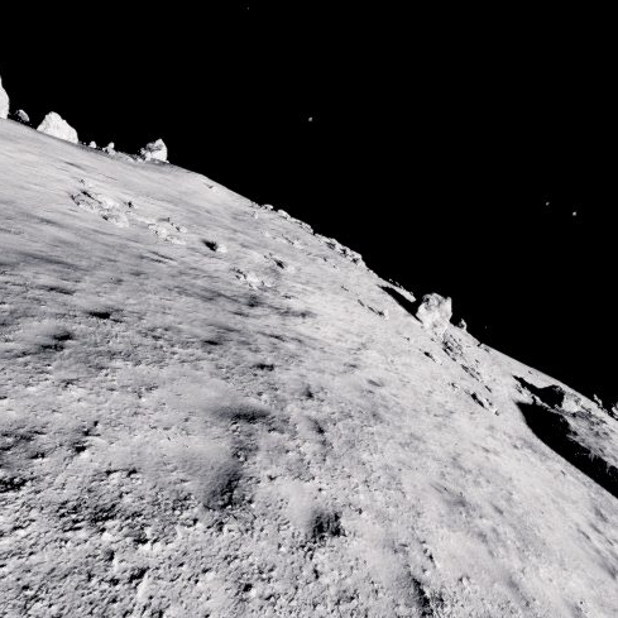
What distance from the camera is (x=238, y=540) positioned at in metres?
3.64

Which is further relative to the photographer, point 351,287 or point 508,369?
point 508,369

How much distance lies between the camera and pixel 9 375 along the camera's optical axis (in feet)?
13.3

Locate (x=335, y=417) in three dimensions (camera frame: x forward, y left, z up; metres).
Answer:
(7.77, -0.47, -2.01)

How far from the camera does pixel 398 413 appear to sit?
10.9 m

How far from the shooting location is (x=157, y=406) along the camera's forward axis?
4921 mm

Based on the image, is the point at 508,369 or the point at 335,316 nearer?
the point at 335,316

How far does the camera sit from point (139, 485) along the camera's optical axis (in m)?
3.60

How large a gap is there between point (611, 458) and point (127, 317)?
28.0m

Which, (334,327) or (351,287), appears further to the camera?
(351,287)

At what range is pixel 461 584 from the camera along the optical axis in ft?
16.2

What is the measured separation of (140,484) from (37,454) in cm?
90

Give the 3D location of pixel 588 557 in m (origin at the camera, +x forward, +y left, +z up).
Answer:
(8.74, -5.47, -4.88)

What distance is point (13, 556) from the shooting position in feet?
8.23

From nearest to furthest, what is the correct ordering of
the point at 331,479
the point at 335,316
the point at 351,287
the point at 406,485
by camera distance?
1. the point at 331,479
2. the point at 406,485
3. the point at 335,316
4. the point at 351,287

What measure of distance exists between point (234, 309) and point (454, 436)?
7434mm

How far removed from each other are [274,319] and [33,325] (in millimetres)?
9420

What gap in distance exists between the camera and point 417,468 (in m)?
7.44

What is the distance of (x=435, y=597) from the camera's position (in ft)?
14.4

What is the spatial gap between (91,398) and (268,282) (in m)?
15.1

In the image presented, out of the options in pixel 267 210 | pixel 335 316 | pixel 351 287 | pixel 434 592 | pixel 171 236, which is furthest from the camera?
pixel 267 210

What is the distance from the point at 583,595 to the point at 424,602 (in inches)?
165

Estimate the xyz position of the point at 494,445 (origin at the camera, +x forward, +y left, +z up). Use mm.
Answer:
(15010, -6438, -4728)
